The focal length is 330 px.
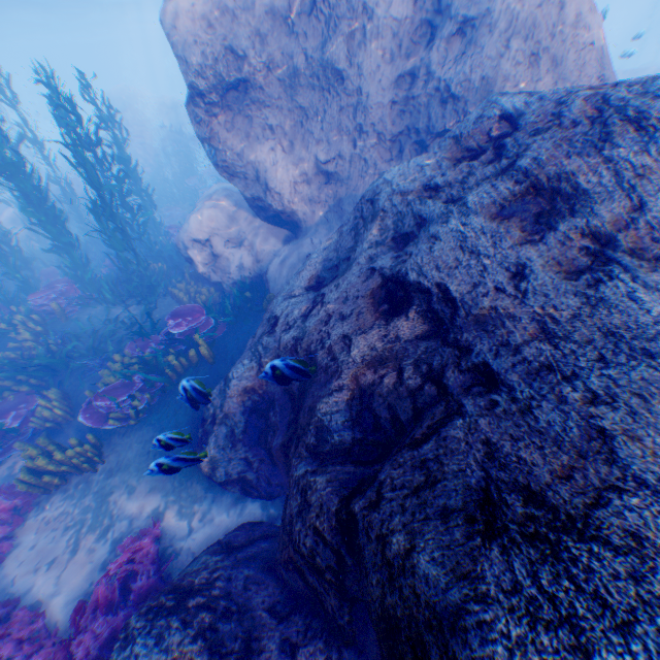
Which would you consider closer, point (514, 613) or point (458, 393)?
point (514, 613)

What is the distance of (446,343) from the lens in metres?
3.68

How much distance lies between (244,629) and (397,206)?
564 cm

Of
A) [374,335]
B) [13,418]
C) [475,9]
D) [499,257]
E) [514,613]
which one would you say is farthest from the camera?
[13,418]

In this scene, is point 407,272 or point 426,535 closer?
point 426,535

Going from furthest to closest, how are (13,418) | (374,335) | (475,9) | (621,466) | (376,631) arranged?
(13,418), (475,9), (374,335), (376,631), (621,466)

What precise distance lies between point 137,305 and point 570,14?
1219 cm

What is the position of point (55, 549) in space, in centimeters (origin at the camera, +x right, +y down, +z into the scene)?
(-457, 364, 548)

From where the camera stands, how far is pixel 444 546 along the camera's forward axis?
2031 mm

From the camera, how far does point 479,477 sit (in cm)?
229

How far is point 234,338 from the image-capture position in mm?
8086

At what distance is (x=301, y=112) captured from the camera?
8258 millimetres

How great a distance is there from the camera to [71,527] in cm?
572

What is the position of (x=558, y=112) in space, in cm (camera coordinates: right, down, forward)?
(284, -270, 411)

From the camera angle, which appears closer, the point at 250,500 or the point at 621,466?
the point at 621,466

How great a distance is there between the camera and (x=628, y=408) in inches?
87.0

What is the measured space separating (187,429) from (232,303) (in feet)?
13.7

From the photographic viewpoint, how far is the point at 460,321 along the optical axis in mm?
3662

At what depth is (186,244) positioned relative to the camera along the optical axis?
31.8 feet

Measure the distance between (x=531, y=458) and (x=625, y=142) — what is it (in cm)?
345

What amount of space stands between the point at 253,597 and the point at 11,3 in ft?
177

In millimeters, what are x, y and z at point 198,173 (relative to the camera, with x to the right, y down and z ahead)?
(-8423, -10009, 21141)

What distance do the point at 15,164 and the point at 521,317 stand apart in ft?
40.1
